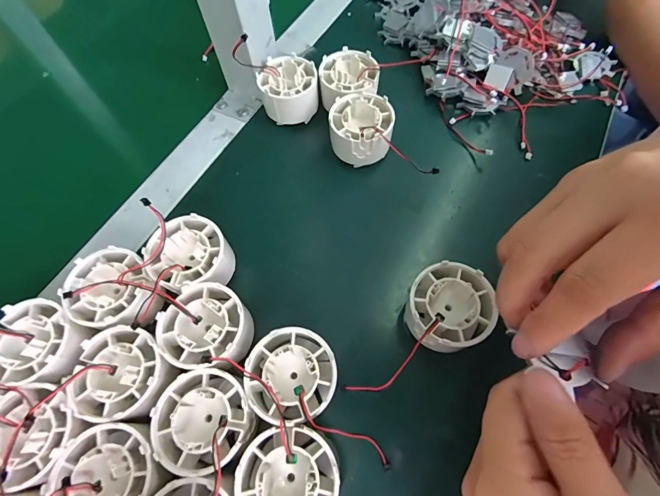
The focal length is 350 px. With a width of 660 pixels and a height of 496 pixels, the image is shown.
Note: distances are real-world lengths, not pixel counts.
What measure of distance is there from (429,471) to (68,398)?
211 mm

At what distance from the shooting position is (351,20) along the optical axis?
394mm

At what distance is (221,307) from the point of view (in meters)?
0.218

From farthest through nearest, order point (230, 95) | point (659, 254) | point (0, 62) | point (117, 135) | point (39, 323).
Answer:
point (117, 135) > point (0, 62) > point (230, 95) > point (39, 323) > point (659, 254)

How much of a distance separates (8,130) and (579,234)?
0.784 m

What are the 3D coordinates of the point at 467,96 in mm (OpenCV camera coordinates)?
(126, -139, 314)

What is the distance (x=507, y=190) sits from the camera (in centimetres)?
28.8

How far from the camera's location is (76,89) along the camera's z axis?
611mm

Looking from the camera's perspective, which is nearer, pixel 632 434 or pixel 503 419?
pixel 503 419

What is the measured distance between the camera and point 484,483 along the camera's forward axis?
0.130 m

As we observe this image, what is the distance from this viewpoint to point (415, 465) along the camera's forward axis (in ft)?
0.677

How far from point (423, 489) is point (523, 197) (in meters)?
0.225

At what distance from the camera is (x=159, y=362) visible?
0.672ft

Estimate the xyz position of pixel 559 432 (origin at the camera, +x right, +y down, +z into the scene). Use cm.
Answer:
(8.4, 6.7, 12.4)

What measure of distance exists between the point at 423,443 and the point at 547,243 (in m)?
0.146

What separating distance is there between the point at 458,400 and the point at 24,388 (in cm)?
25.8

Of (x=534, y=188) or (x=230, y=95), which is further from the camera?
(x=230, y=95)

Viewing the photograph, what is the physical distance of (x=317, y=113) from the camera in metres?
0.325

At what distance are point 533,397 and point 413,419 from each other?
0.099 metres

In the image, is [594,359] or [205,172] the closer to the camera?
[594,359]

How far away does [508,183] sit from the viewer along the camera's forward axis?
0.291m

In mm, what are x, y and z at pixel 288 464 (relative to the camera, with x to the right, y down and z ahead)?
(-22, 118, 190)

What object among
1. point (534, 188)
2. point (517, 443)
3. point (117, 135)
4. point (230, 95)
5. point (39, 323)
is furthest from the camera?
point (117, 135)
